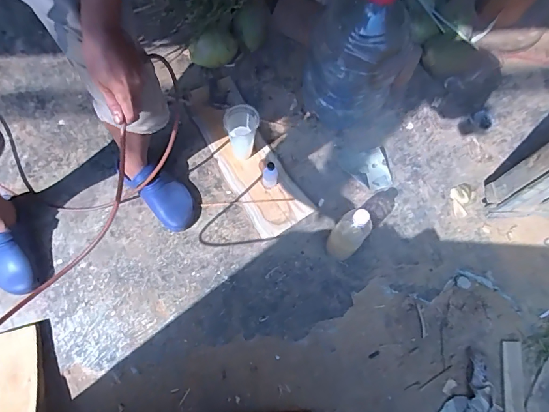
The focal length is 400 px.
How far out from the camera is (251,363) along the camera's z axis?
3.417ft

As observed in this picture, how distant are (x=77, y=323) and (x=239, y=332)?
0.414 m

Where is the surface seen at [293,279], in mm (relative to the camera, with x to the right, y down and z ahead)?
(49, 197, 1059)

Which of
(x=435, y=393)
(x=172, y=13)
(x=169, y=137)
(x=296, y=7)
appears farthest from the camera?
(x=296, y=7)

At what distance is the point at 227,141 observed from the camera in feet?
3.783

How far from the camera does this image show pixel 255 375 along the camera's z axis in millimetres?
1039

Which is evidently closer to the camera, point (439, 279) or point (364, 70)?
point (364, 70)

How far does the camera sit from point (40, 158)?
43.88 inches

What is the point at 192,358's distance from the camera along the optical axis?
3.367ft

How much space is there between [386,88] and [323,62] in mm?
241

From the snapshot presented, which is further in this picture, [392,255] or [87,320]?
[392,255]

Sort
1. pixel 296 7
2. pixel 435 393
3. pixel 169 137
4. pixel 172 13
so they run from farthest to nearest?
pixel 296 7 → pixel 172 13 → pixel 435 393 → pixel 169 137

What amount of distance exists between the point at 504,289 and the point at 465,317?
0.130 meters

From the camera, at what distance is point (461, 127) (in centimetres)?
127.0

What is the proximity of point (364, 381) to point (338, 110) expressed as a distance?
2.386ft

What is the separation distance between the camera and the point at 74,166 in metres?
1.117

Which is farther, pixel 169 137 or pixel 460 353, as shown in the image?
pixel 460 353

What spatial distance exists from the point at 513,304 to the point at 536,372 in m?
0.182

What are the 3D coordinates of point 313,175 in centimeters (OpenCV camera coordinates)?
(11.1, -8.8, 117.6)

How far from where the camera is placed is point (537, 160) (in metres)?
0.900

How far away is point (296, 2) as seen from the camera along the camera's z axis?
51.85 inches

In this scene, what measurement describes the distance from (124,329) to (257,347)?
350 millimetres

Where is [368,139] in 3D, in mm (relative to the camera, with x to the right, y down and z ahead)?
(275, -195, 1202)
